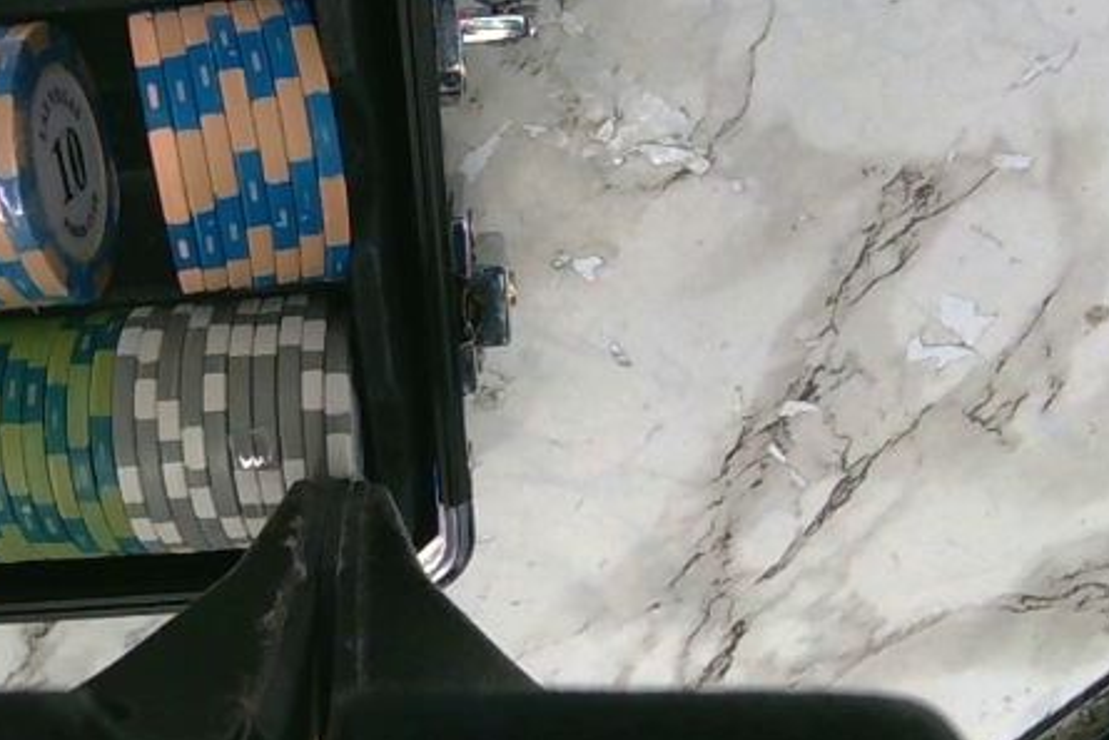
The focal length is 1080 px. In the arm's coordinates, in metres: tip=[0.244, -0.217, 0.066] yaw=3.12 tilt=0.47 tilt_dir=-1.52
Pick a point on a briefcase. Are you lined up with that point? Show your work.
Briefcase: pixel (385, 257)
Going straight down, the gripper lands at: (346, 467)
Gap right in the image ≈ 0.005 m
Gap up in the image ≈ 0.032 m
Image right, in the arm's axes = (cos(yaw), sin(yaw)) = (cos(3.12), sin(3.12)) = (-1.000, 0.022)
Image up, in the arm's axes = (-sin(yaw), cos(yaw)) = (-0.022, -1.000)
Move = gap right × image right + gap up × image up = 0.005 × (-1.000, 0.022) + 0.032 × (-0.022, -1.000) = (-0.006, -0.032) m
Target = tip + move = (0.244, -0.217) + (-0.006, -0.032) = (0.238, -0.249) m
Length of the move = √((-0.006)² + (-0.032)²) = 0.033 m
Lined up (within 0.02 m)? 0.033 ≥ 0.02, so no
